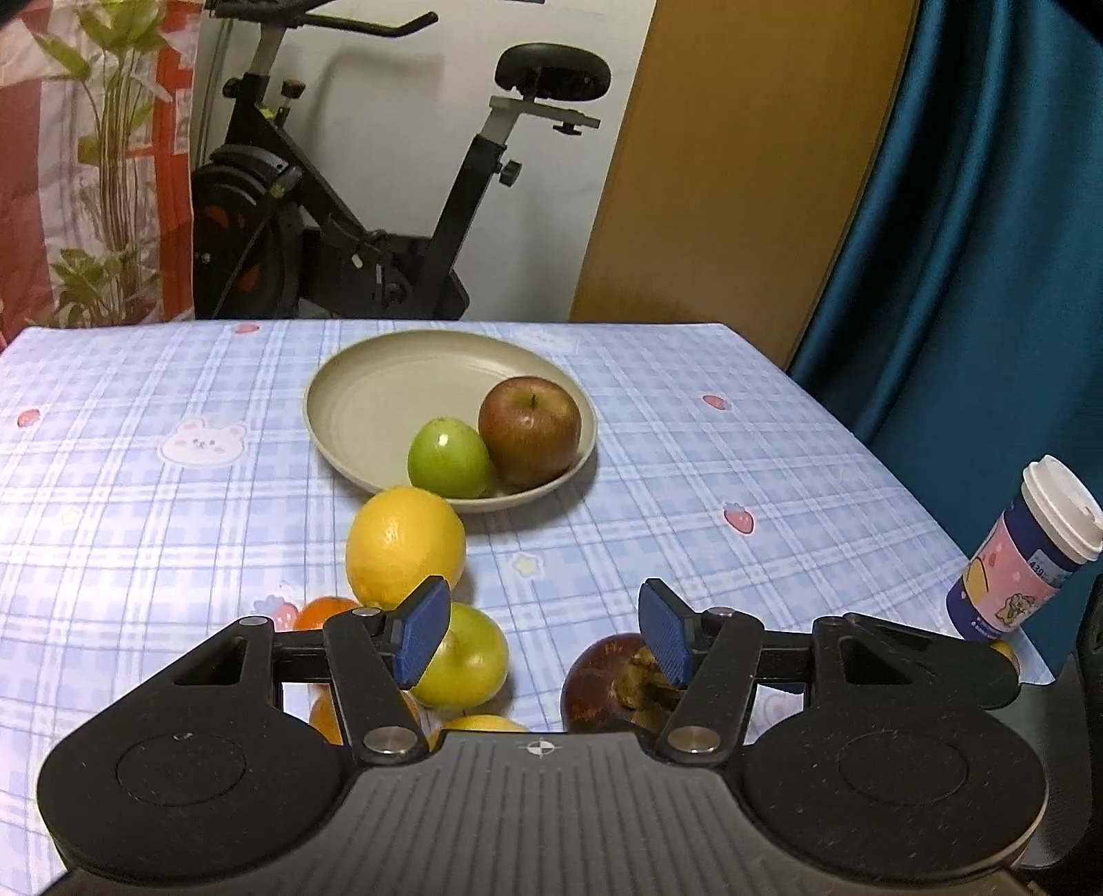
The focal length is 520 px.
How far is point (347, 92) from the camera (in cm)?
96.9
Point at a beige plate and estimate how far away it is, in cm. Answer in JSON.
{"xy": [359, 407], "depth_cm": 33.0}
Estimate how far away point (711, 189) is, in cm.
52.7
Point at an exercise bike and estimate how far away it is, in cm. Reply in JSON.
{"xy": [331, 228], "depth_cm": 75.0}
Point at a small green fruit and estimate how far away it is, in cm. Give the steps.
Pixel: (449, 457)
Edges: (407, 457), (489, 457)
Span in the image = 489 - 407 = 82 px
Actual span ~ 4.3 cm
Depth = focal length * actual span / span in the image = 520 * 4.3 / 82 = 27.3 cm
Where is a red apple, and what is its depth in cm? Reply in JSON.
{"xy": [529, 431], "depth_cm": 27.8}
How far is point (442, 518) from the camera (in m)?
0.223
